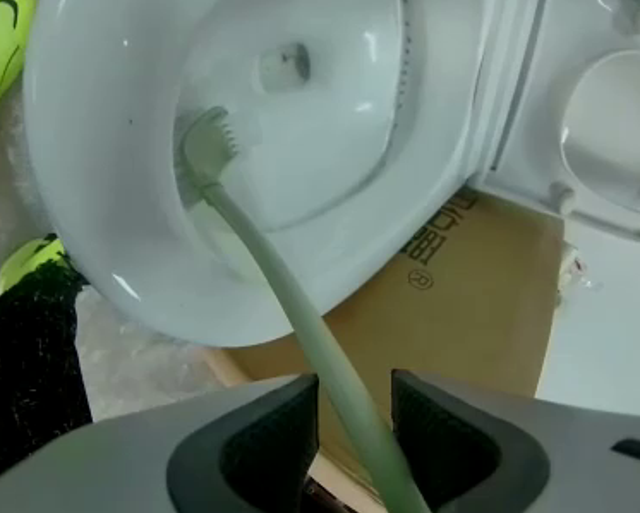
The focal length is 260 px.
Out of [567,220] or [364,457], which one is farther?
[567,220]

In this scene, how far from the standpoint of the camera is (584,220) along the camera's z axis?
1.053 feet

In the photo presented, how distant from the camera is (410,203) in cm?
32.1

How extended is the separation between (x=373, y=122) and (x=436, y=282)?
0.280 m

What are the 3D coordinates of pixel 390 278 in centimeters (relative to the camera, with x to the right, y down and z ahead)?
(9.5, 3.1, 34.2)

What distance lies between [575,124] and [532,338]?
36.4 centimetres

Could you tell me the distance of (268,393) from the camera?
90 millimetres

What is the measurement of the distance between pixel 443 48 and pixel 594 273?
0.726m

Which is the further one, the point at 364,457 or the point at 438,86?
the point at 438,86

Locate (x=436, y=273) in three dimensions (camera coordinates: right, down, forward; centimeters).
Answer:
(16.4, 2.6, 34.2)

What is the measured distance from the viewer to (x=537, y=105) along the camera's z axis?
0.895 feet

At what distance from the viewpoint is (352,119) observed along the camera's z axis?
389 mm

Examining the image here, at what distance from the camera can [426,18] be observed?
241 mm

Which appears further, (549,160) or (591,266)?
(591,266)

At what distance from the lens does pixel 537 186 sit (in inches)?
13.86

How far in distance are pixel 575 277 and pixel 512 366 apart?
576 millimetres

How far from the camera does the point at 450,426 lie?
0.067m
